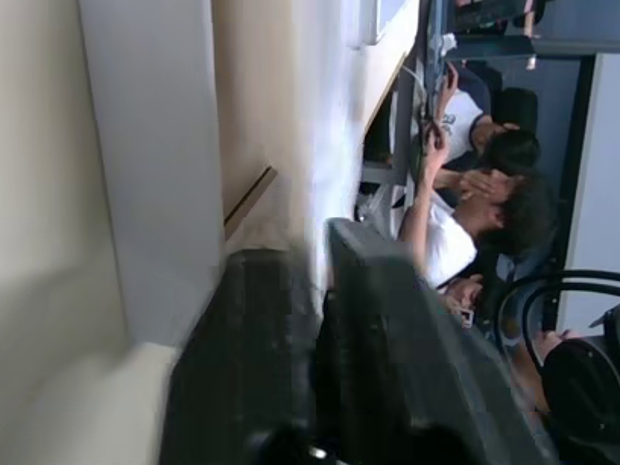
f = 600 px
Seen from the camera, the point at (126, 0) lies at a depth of 7.8 cm.
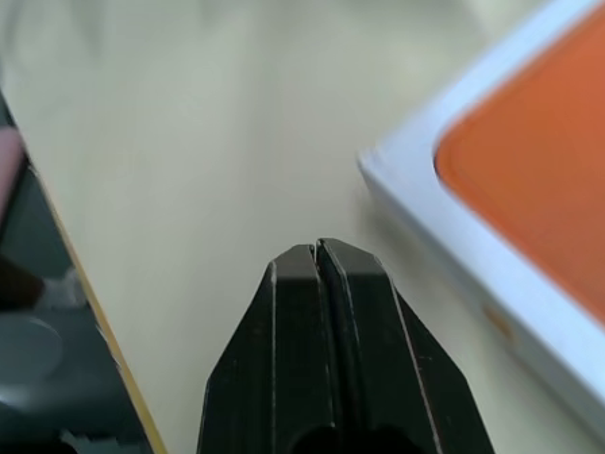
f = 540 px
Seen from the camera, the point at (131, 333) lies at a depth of 17.2 cm.
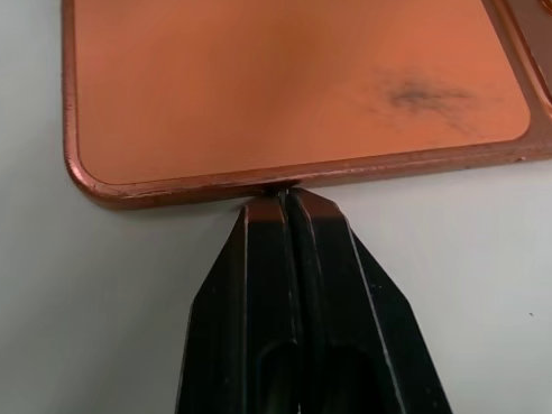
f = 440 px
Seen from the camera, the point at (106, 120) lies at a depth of 9.1 cm.
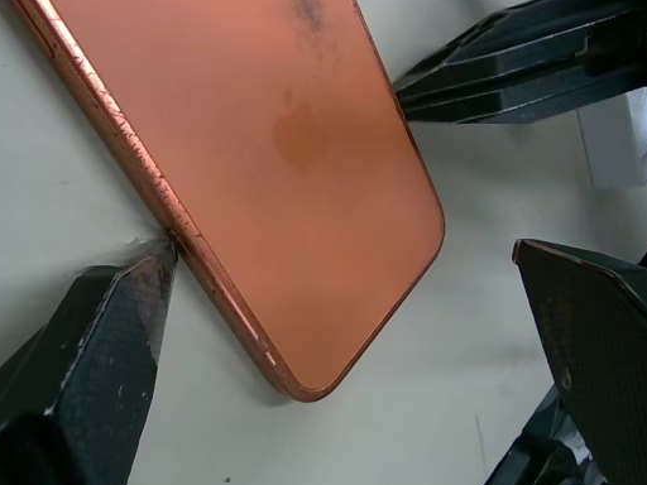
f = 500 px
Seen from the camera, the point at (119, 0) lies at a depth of 8.0 cm.
